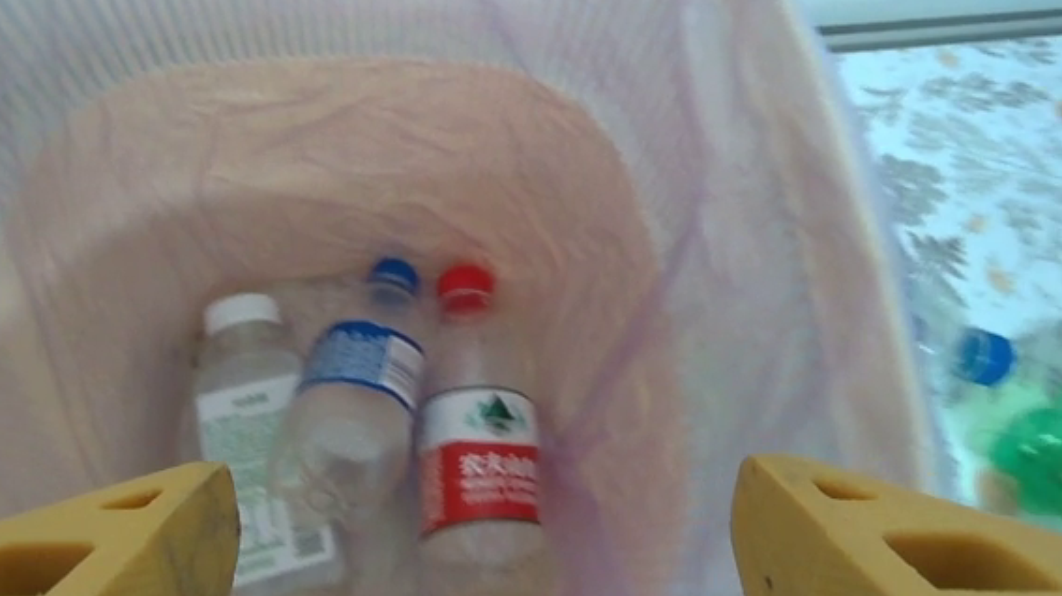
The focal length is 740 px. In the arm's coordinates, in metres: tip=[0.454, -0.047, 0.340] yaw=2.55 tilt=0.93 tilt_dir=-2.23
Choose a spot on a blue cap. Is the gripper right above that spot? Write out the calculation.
Blue cap: pixel (392, 272)
Where the gripper would land: (436, 579)
Gap right in the picture: about -0.028 m
Gap up in the picture: about 0.163 m
Picture right, in the arm's axes = (cos(yaw), sin(yaw)) = (cos(2.55), sin(2.55)) = (-0.830, 0.558)
Picture up, in the arm's axes = (-sin(yaw), cos(yaw)) = (-0.558, -0.830)
Move = gap right * picture right + gap up * picture up = -0.028 * (-0.830, 0.558) + 0.163 * (-0.558, -0.830) = (-0.068, -0.151) m
New position = tip + move = (0.454, -0.047) + (-0.068, -0.151) = (0.386, -0.198) m
Length of the move = sqrt((-0.068)^2 + (-0.151)^2) = 0.166 m
Lined up (within 0.02 m)? 0.166 >= 0.02, so no
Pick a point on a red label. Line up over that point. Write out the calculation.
Red label: pixel (471, 482)
Where the gripper would land: (436, 579)
Gap right in the picture: about 0.014 m
Gap up in the picture: about 0.040 m
Picture right, in the arm's axes = (cos(yaw), sin(yaw)) = (cos(2.55), sin(2.55)) = (-0.830, 0.558)
Picture up, in the arm's axes = (-sin(yaw), cos(yaw)) = (-0.558, -0.830)
Move = gap right * picture right + gap up * picture up = 0.014 * (-0.830, 0.558) + 0.040 * (-0.558, -0.830) = (-0.034, -0.025) m
New position = tip + move = (0.454, -0.047) + (-0.034, -0.025) = (0.420, -0.072) m
Length of the move = sqrt((-0.034)^2 + (-0.025)^2) = 0.042 m
Lined up already (within 0.02 m)? 0.042 >= 0.02, so no
